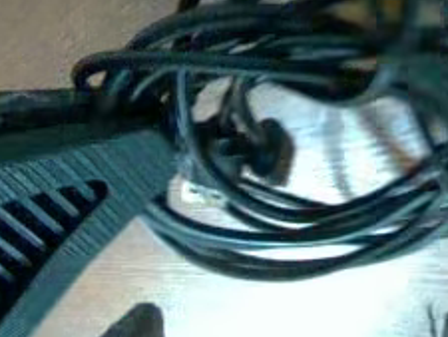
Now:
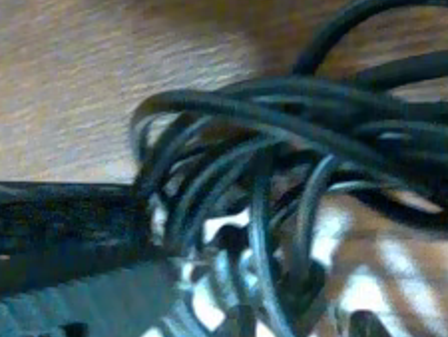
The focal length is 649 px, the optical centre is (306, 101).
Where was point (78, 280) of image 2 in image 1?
moved
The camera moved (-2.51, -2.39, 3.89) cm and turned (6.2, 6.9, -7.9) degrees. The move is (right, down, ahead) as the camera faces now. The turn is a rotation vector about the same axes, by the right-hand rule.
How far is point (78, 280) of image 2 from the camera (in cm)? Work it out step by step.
In image 1: it moved, so can't triangulate
Depth by eye ~ 9.6 cm
